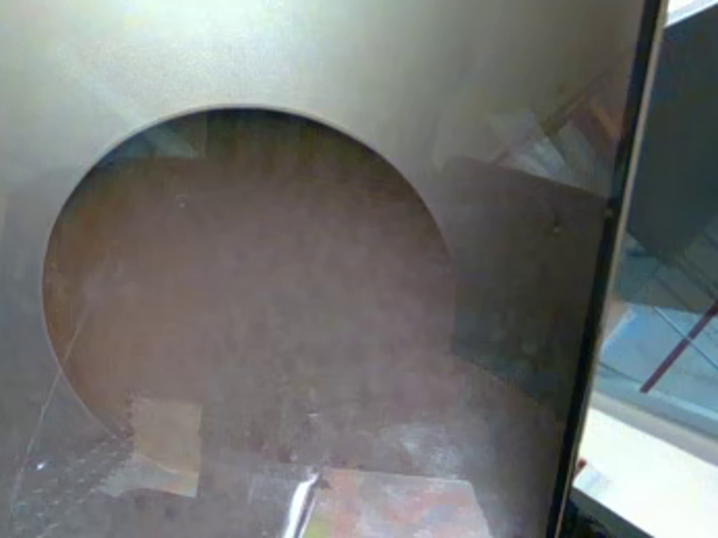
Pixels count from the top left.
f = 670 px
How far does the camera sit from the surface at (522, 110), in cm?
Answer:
7.4 centimeters
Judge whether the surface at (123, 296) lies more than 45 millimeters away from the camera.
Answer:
yes
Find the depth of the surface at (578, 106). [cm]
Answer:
7.4 centimeters
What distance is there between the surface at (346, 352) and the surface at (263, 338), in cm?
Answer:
1.0 centimeters
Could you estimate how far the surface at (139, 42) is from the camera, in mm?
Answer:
68 millimeters
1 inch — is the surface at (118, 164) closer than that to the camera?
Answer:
no
